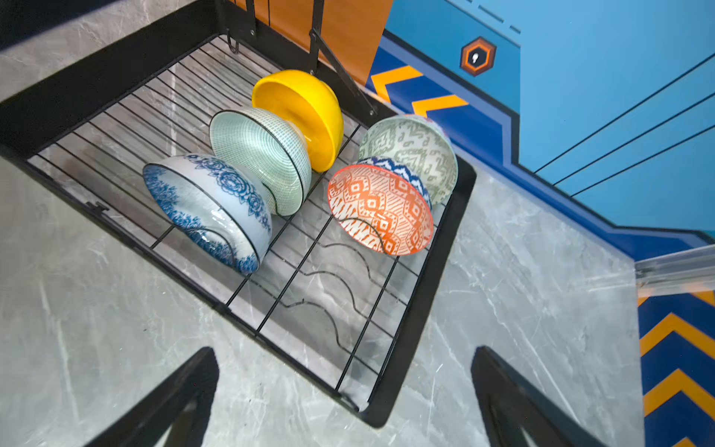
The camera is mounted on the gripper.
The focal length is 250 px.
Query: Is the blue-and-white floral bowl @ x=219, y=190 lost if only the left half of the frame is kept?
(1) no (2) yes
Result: 1
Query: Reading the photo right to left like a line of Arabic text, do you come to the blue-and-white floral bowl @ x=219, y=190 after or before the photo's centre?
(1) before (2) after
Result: 2
